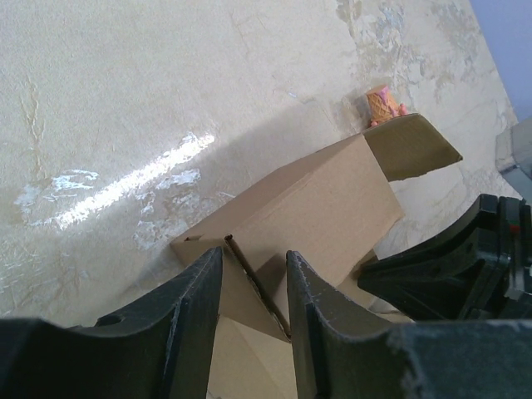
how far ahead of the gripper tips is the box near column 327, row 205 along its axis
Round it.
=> Measured along the approach axis, the fingertips are short of the box by 1 inch.
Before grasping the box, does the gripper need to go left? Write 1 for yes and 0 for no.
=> 0
